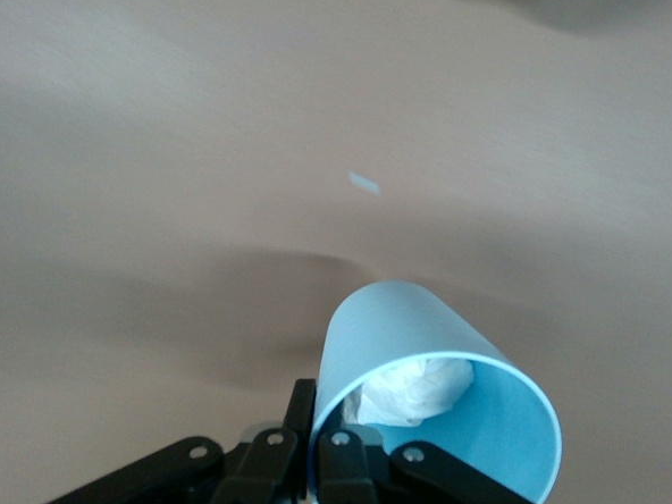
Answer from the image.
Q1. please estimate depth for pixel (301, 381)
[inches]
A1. 6.2

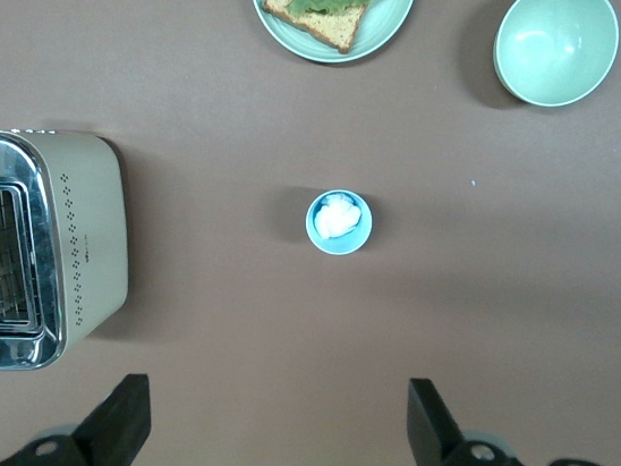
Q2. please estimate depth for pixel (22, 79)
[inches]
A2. 22.4

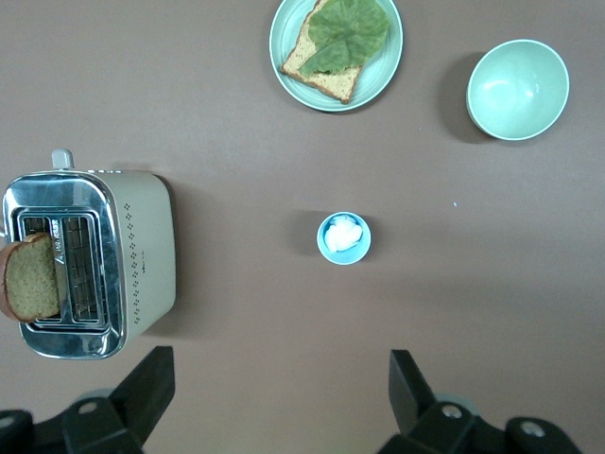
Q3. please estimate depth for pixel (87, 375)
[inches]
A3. 27.1

